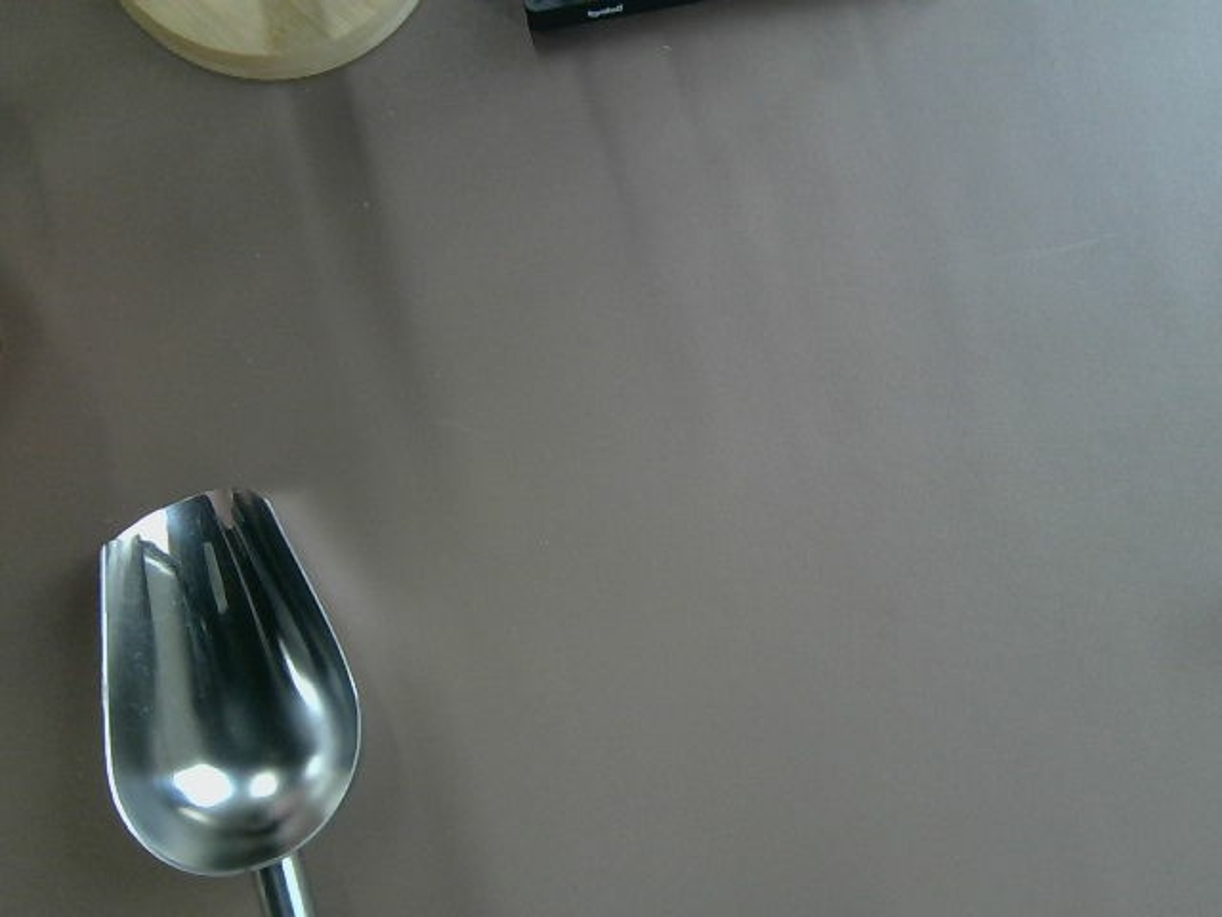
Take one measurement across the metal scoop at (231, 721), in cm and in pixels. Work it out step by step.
Physical size: about 14.7 cm
Edge pixels: (231, 491), (231, 874)
Apparent size = 874 - 491 = 383 px
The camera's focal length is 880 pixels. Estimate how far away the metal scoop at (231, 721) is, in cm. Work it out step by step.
Distance from the camera = focal length * physical size / apparent size = 880 * 14.7 / 383 = 33.8 cm
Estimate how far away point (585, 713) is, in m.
0.38
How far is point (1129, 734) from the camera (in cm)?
38.7
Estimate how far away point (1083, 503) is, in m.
0.39
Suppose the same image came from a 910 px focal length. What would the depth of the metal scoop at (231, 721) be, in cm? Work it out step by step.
Distance from the camera = focal length * physical size / apparent size = 910 * 14.7 / 383 = 34.9 cm
